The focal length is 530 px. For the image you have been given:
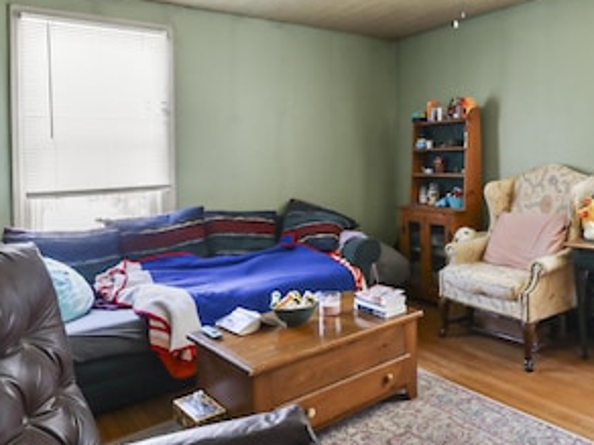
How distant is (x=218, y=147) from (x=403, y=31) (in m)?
2.02

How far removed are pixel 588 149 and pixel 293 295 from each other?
2.31 m

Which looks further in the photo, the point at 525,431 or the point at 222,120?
the point at 222,120

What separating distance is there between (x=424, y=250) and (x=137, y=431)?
8.32 ft

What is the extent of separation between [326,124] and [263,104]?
0.64m

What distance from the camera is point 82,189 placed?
4.01 m

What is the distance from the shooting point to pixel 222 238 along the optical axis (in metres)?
4.16

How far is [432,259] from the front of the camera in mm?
4459

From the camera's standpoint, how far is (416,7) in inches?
153

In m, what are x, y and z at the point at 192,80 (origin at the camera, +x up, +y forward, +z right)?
(1.14, 4.27, -0.78)

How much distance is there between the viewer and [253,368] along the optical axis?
218 cm

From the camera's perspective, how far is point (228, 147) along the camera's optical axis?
14.7ft

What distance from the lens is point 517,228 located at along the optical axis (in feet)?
11.3

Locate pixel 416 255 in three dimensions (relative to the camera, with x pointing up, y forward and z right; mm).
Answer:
(-279, 4709, 1105)

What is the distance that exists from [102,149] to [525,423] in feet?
10.7

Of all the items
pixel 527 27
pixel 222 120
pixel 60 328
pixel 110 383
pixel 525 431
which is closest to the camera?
pixel 60 328

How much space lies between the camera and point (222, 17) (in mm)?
4317

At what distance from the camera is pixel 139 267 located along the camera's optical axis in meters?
3.65

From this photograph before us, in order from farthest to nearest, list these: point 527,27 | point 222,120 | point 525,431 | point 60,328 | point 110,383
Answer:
point 222,120 > point 527,27 > point 110,383 > point 525,431 > point 60,328

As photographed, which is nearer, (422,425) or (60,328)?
(60,328)

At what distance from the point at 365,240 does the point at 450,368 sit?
1206 millimetres

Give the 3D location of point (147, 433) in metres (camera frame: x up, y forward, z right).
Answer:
(-0.96, 2.77, -0.65)

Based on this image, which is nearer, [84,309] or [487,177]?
[84,309]
